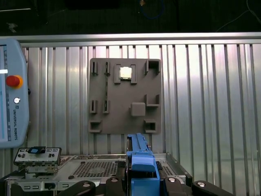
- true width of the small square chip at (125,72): 0.03 m
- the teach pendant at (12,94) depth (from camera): 0.42 m
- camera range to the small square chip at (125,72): 0.45 m
